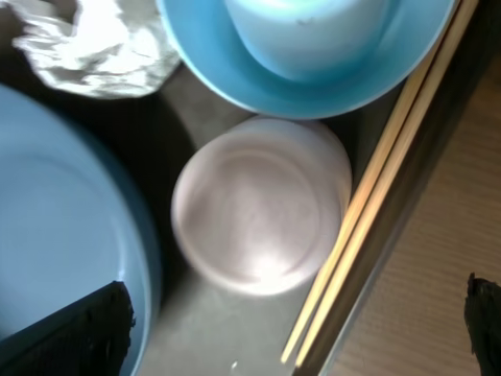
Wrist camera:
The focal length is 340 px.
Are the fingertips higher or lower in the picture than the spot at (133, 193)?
Lower.
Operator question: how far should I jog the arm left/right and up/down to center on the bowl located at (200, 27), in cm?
4.1 cm left, 7.3 cm up.
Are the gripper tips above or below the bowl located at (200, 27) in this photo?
Below.
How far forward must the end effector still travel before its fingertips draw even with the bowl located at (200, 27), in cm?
9.5 cm.
